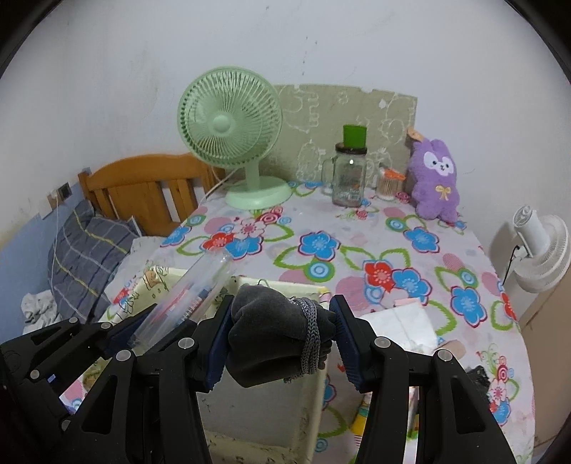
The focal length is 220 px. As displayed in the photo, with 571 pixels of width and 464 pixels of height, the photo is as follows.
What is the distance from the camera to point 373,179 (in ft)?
1.862

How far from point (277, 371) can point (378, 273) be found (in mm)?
276

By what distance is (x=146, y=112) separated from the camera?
0.560 meters

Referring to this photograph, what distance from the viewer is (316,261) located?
1.163 ft

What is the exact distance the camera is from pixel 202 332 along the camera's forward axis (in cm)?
8.4

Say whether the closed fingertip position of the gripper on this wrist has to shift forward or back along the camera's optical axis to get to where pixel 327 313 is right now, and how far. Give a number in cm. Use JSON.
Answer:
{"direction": "back", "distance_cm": 2.7}

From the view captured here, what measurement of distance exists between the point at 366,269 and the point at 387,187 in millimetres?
276

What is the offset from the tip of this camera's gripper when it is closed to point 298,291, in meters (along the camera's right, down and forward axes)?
(0.012, 0.005, 0.060)

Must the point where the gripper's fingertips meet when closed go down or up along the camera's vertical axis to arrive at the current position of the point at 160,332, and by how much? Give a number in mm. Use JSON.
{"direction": "down", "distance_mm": 19}

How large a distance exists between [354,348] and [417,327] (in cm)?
18.6

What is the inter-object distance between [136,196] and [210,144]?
0.623 meters

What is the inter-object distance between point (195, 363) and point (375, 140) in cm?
60.6

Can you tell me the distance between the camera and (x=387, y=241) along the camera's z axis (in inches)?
15.07

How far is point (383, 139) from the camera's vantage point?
494 mm

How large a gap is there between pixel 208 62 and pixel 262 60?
0.162 meters

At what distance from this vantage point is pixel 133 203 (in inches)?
31.42

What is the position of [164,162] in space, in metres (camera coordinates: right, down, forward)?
(-0.412, -0.284, 0.642)

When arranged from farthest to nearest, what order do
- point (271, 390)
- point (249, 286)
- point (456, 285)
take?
point (456, 285), point (271, 390), point (249, 286)

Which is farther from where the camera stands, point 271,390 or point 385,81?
point 385,81

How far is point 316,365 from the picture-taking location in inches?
3.67

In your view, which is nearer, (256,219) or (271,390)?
(271,390)

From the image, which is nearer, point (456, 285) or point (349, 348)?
point (349, 348)

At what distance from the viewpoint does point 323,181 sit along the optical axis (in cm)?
60.6

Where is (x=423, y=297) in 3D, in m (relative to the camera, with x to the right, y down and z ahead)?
(0.209, 0.078, 0.274)

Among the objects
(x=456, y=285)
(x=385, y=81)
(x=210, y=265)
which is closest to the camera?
(x=210, y=265)

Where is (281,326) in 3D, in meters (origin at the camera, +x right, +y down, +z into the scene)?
(-0.001, 0.035, 0.090)

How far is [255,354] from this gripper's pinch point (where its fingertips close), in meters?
0.045
